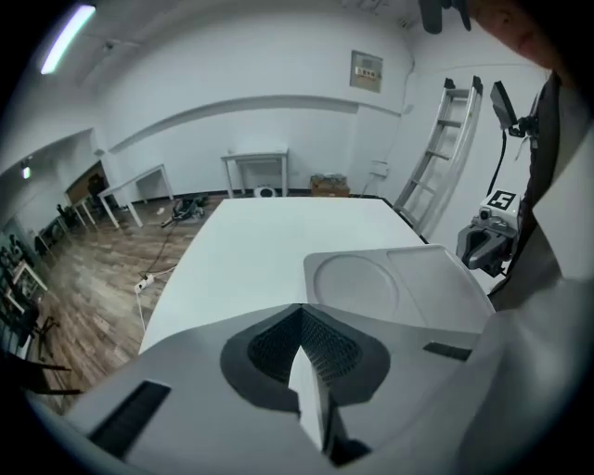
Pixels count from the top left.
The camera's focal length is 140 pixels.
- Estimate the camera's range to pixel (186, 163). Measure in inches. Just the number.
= 71.6
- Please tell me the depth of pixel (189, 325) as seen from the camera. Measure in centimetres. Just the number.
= 15.1
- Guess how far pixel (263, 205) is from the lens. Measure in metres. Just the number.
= 0.422
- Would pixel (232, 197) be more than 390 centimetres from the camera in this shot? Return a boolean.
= False
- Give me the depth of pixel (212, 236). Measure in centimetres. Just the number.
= 30.6
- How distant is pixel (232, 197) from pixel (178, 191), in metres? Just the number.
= 1.447
